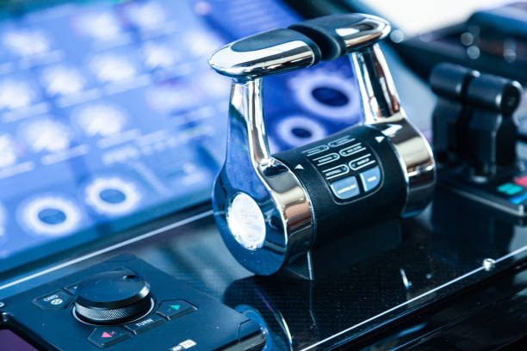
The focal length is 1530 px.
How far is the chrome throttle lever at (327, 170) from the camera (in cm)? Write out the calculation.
Opposite edges: (270, 31), (339, 237)
Actual size ≈ 12.9 cm
Size in the image = √((339 - 270)² + (237 - 31)²) = 217 px
Distance = focal length × actual size / size in the image = 1530 × 12.9 / 217 = 91.0 cm
